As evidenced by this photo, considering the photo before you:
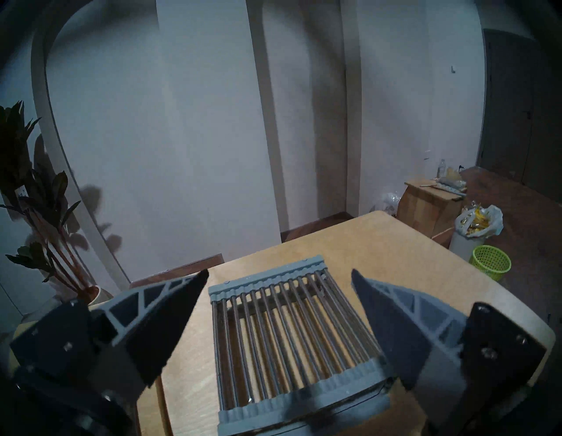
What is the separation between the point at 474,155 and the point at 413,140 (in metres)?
1.967

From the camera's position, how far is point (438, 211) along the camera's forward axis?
4.768ft

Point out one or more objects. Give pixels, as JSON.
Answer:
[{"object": "grey rack", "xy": [291, 329]}]

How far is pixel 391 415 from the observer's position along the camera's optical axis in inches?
9.06

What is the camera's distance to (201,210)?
1.608 m

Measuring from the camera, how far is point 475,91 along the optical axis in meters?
2.273

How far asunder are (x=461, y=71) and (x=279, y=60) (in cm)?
248.8

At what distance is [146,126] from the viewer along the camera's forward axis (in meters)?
1.240

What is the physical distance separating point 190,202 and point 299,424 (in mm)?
1530

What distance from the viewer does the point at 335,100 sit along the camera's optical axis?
1.649m

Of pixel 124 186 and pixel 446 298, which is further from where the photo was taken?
pixel 124 186

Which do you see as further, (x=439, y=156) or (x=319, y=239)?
(x=439, y=156)

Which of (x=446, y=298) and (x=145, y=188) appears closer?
(x=446, y=298)

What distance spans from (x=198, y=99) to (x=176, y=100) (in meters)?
0.122

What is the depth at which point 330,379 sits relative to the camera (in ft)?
0.734

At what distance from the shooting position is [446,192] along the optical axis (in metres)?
1.445

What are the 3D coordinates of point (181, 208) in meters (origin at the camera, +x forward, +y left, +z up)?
(1.549, 0.713, 0.069)

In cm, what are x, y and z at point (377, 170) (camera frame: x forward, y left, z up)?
(185.9, -88.4, 42.5)
